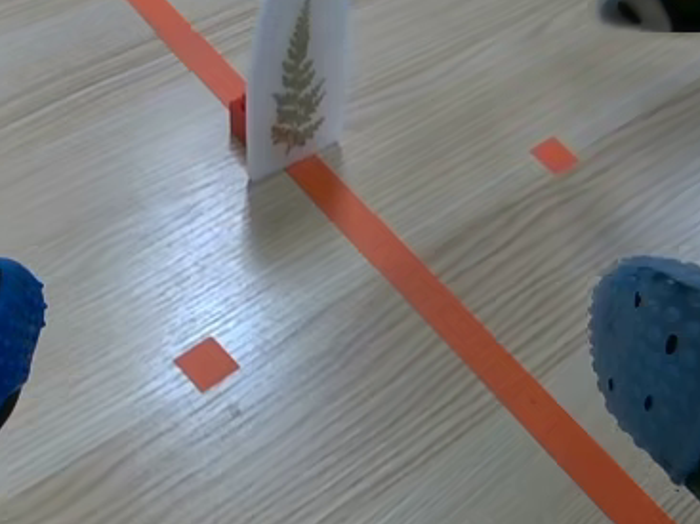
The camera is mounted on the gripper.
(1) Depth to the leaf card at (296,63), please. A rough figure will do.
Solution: The camera is 33 cm from the leaf card at (296,63).
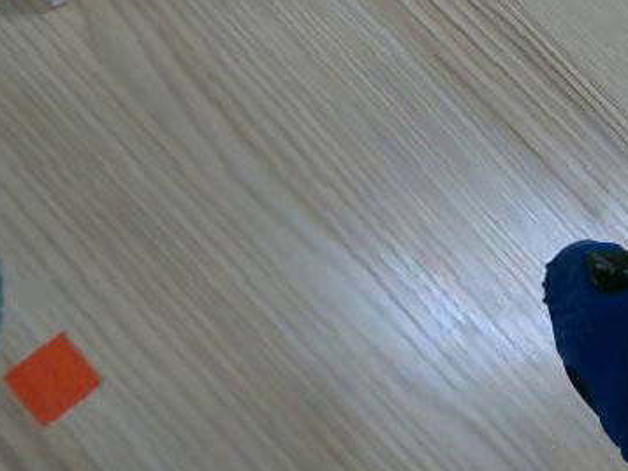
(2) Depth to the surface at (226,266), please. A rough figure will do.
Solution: The camera is 21 cm from the surface at (226,266).
